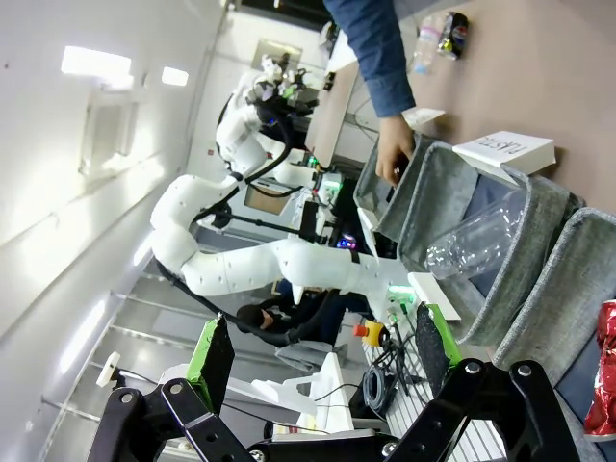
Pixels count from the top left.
From the lens, the spot at pixel column 374, row 220 is about 79 cm away.
Measured from the camera, the small can at column 454, row 34 is 64 cm away.
The spot at pixel column 443, row 399 has a depth from the camera of 9 cm.
The spot at pixel column 566, row 112 and the spot at pixel column 412, row 251 are 36 cm apart.
The range from the camera to the spot at pixel column 352, row 319 is 281 cm.
